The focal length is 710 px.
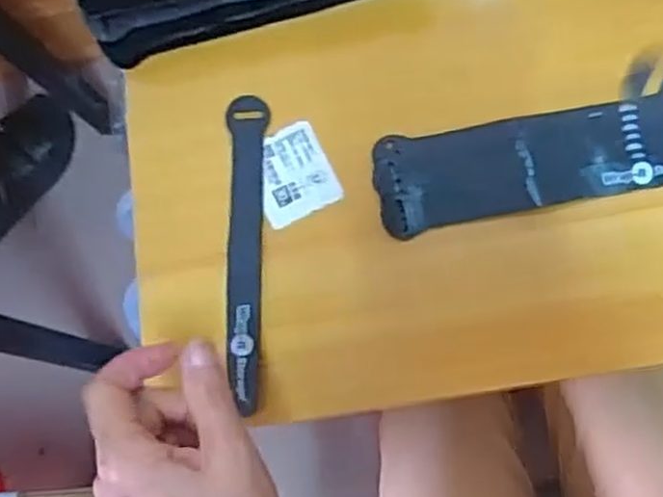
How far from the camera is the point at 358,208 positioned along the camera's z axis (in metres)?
0.449

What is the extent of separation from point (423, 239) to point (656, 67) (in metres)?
0.190

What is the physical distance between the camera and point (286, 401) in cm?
42.4

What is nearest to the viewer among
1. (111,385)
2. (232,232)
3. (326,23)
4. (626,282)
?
(111,385)

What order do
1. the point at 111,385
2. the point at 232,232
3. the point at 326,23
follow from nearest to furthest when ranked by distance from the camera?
the point at 111,385, the point at 232,232, the point at 326,23

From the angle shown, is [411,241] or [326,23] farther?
[326,23]

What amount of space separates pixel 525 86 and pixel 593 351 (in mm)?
182

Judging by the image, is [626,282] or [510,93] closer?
[626,282]

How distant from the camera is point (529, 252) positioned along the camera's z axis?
1.416 feet

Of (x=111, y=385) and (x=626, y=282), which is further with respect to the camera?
(x=626, y=282)

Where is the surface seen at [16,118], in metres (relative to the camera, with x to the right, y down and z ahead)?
(-0.422, -0.172, 1.138)

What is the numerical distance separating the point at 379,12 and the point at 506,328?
0.232 meters

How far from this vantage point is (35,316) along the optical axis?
109.4cm

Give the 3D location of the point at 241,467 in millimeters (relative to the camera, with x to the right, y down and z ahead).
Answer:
(-37, 95, 310)

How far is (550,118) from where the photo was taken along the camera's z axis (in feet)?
1.450

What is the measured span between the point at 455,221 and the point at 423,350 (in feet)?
0.271

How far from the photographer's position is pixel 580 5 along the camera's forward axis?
47.7 cm

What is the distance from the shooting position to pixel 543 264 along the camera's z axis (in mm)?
430

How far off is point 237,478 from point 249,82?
27.6 centimetres

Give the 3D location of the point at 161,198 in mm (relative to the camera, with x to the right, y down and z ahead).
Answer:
(-99, -28, 472)

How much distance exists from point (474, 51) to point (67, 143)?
79.7cm

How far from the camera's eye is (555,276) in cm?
42.8

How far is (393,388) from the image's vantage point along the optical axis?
42.9 cm
